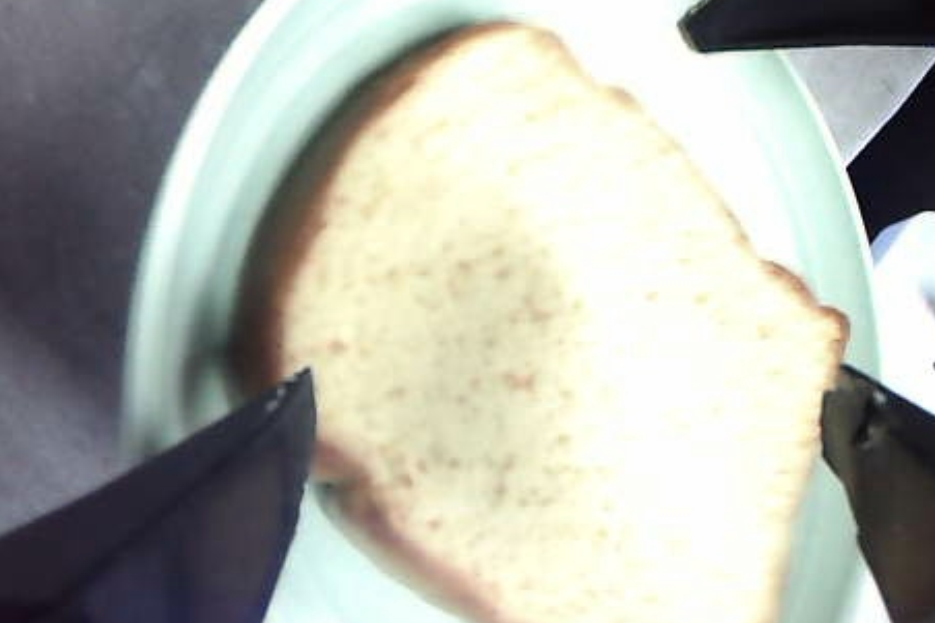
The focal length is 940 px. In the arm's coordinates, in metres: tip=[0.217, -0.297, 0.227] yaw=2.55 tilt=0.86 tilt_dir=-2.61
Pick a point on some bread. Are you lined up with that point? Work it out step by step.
Bread: at (538, 375)
Where the gripper would land if it went straight down: (490, 434)
Error right in the image ≈ 0.009 m
Error up in the image ≈ 0.011 m
Image right, in the arm's axes = (cos(yaw), sin(yaw)) = (cos(2.55), sin(2.55)) = (-0.830, 0.558)
Image up, in the arm's axes = (-sin(yaw), cos(yaw)) = (-0.558, -0.830)
Move = error right · image right + error up · image up = 0.009 · (-0.830, 0.558) + 0.011 · (-0.558, -0.830) = (-0.014, -0.004) m
New position = tip + move = (0.217, -0.297) + (-0.014, -0.004) = (0.203, -0.301) m
Distance to move = √((-0.014)² + (-0.004)²) = 0.015 m
Lined up (within 0.02 m)? 0.015 < 0.02, so yes
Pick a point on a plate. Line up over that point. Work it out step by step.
Plate: at (207, 189)
Where the gripper would land if it went straight down: (490, 434)
Error right in the image ≈ -0.050 m
Error up in the image ≈ 0.031 m
Image right, in the arm's axes = (cos(yaw), sin(yaw)) = (cos(2.55), sin(2.55)) = (-0.830, 0.558)
Image up, in the arm's axes = (-sin(yaw), cos(yaw)) = (-0.558, -0.830)
Move = error right · image right + error up · image up = -0.050 · (-0.830, 0.558) + 0.031 · (-0.558, -0.830) = (0.024, -0.054) m
New position = tip + move = (0.217, -0.297) + (0.024, -0.054) = (0.241, -0.351) m
Distance to move = √(0.024² + (-0.054)²) = 0.059 m
Lined up before the move (within 0.02 m)? 0.059 ≥ 0.02, so no
